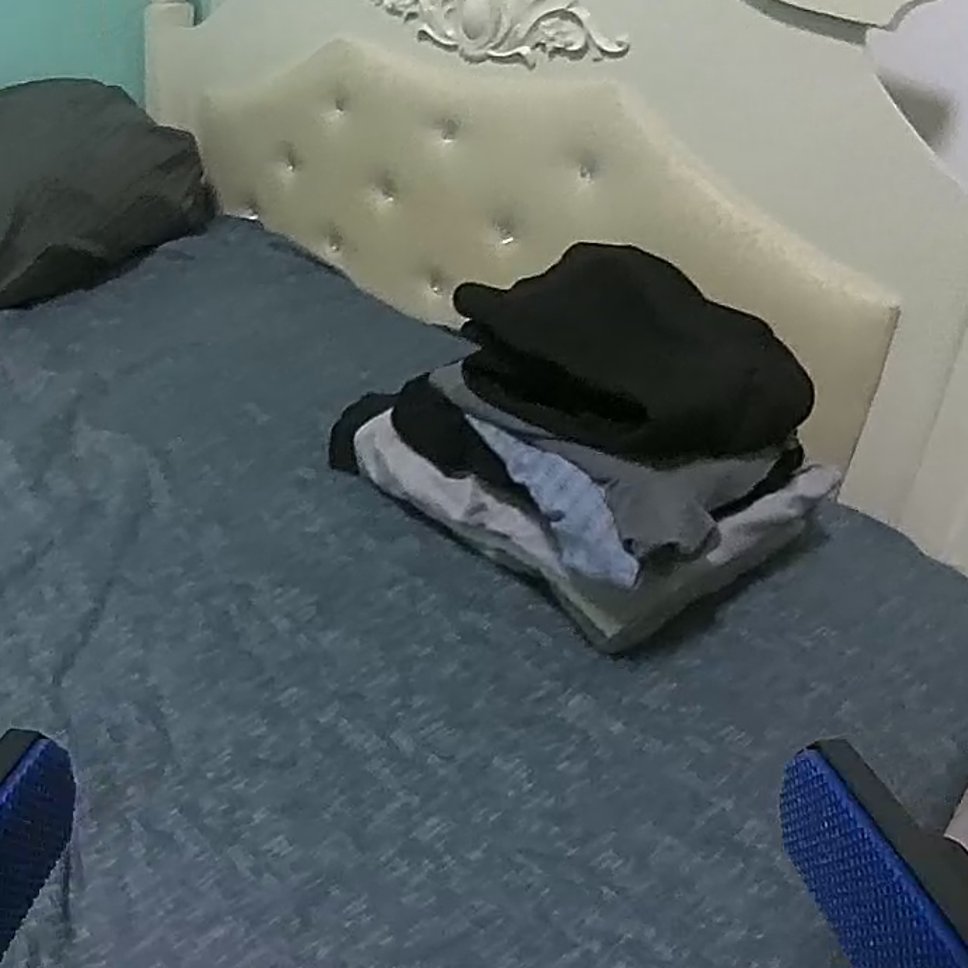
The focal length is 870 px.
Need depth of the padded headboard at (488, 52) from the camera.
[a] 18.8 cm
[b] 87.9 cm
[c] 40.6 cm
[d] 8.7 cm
b
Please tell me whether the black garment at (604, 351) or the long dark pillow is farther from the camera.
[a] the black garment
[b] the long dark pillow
b
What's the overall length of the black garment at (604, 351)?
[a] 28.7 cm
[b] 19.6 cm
a
